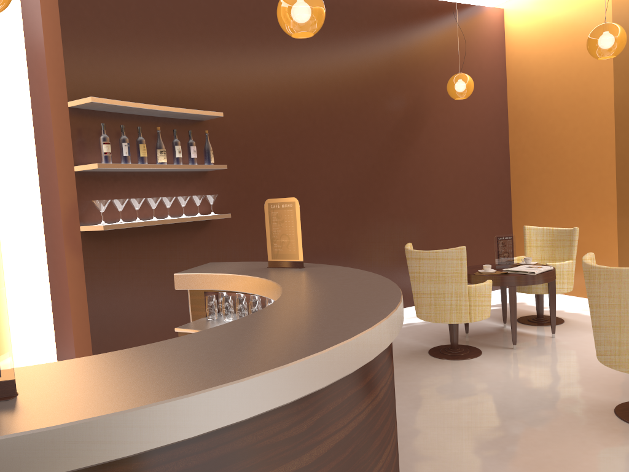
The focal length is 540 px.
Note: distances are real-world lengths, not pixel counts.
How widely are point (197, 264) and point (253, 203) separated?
0.87m

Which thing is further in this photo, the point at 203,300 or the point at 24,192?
the point at 24,192

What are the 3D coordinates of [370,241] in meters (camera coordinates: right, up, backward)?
(0.65, -0.07, -6.25)

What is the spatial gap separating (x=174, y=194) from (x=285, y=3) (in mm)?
1969

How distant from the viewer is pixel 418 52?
258 inches

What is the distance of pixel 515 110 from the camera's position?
7.13 metres

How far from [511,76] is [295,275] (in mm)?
5508

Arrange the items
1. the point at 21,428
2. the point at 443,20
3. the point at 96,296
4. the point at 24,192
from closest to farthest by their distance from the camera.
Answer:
the point at 21,428, the point at 96,296, the point at 24,192, the point at 443,20

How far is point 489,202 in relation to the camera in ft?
23.5

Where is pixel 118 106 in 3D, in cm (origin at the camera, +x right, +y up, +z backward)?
(-139, 92, -387)

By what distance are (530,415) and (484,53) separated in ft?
16.5

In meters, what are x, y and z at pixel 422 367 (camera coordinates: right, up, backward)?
(0.92, -1.12, -4.65)

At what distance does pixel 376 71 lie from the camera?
6.24m

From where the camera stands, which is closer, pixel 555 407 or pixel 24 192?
pixel 555 407

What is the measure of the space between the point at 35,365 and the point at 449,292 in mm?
3657

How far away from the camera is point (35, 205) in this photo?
4.40 m

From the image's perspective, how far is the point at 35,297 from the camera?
4.37 m

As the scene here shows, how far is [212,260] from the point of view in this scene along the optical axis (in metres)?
4.89

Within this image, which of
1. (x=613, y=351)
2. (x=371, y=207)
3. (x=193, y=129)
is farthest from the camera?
(x=371, y=207)

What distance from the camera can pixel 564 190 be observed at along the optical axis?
21.6 feet

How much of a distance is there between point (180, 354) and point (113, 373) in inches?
7.5

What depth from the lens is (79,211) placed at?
385cm

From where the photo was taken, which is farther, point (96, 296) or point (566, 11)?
point (566, 11)
